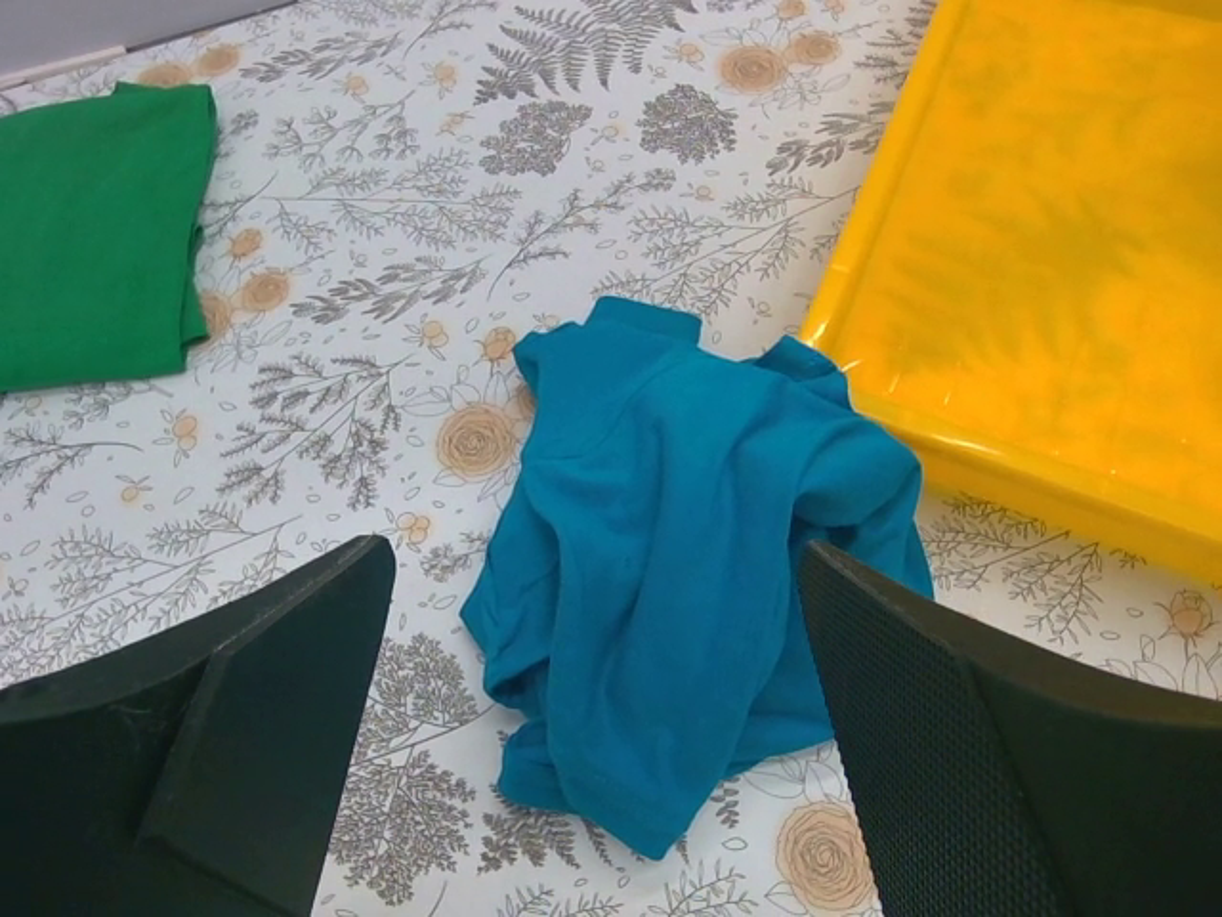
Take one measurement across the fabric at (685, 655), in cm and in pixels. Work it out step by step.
Actual size ≈ 18.4 cm
Edge pixels: (645, 855), (745, 363)
Size in pixels = sqrt((745 - 645)^2 + (855 - 363)^2) = 502 px
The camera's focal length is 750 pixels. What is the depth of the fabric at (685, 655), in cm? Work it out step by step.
Depth = focal length * actual size / size in pixels = 750 * 18.4 / 502 = 27.5 cm
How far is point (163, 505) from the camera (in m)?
0.37
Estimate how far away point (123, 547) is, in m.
0.37
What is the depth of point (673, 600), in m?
0.26
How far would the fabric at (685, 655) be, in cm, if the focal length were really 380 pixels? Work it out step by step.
Depth = focal length * actual size / size in pixels = 380 * 18.4 / 502 = 13.9 cm
